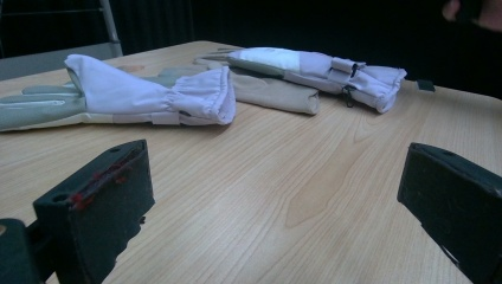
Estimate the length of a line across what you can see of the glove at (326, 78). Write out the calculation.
Physical span ≈ 22.9 cm
Edge pixels: (227, 59), (397, 92)
Apparent span = √((397 - 227)² + (92 - 59)²) = 173 px
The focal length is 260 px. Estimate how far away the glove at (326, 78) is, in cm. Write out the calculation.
Depth = focal length × physical span / apparent span = 260 × 22.9 / 173 = 34.4 cm
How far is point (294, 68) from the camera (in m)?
0.335
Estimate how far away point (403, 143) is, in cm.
24.8
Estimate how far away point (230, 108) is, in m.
0.268
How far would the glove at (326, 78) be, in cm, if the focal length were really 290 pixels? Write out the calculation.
Depth = focal length × physical span / apparent span = 290 × 22.9 / 173 = 38.4 cm
